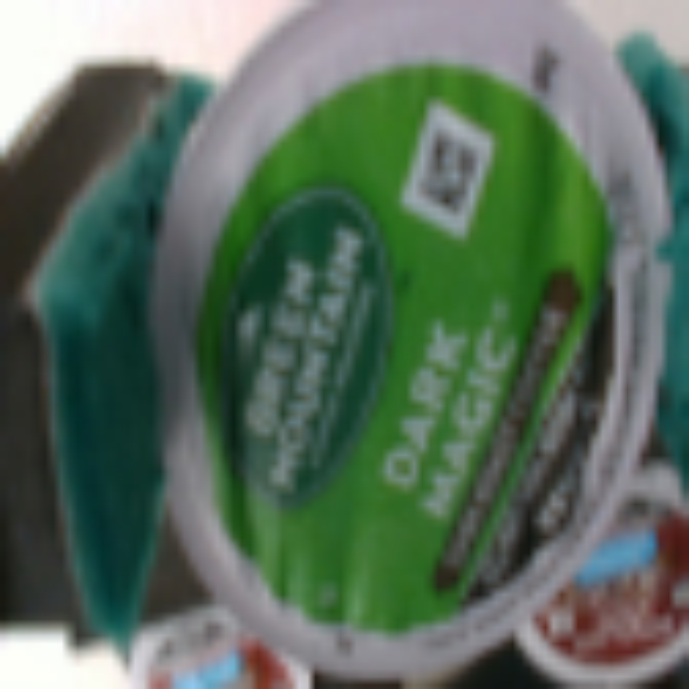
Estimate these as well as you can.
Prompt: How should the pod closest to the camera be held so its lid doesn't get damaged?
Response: Gently, by its rim.

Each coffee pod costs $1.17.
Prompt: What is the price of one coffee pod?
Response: One coffee pod costs $1.17.

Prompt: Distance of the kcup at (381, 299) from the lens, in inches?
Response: Around 4.1 in.

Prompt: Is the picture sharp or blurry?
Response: It is rather blurry and low resolution, though the largest lettering can still be read.

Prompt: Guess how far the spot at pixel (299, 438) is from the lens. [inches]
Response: Around 4.3 in.

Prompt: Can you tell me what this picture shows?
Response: A green-lidded Green Mountain Dark Magic coffee pod is seen close up between teal gripper pads, with parts of two pods with red and white lids below it.

